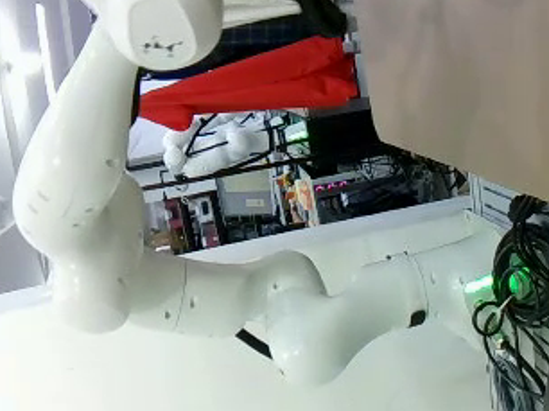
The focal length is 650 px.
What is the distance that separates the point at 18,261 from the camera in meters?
3.932

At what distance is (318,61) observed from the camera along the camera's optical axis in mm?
2063

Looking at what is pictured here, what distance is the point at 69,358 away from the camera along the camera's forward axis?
6.355ft

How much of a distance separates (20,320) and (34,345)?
9.0 cm

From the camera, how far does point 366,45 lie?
3.455ft

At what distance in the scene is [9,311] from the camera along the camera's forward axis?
75.93 inches

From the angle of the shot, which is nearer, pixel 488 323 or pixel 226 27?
pixel 488 323

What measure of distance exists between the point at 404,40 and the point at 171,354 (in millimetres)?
1380

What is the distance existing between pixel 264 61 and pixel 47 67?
4067mm

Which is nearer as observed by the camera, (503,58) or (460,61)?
(503,58)

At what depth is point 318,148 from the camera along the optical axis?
10.469 feet

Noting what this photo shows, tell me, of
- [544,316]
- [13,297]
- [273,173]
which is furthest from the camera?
[273,173]

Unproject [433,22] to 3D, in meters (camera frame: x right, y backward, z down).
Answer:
(0.183, -0.732, -0.220)

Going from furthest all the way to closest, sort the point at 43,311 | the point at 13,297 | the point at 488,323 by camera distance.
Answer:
the point at 13,297 → the point at 43,311 → the point at 488,323

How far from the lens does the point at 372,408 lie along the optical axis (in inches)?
78.00

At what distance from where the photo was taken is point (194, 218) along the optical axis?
17.454 feet

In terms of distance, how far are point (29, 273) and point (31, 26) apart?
7.657 ft

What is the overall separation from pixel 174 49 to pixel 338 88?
166.9 centimetres

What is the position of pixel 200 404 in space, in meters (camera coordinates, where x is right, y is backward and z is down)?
(-0.247, -1.963, 0.617)

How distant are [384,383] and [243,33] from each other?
4.011ft

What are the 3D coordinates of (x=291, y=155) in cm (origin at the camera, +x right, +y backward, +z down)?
(8.3, -329.4, -25.5)

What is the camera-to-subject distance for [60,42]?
601.5cm

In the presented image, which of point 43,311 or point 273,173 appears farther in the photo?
point 273,173
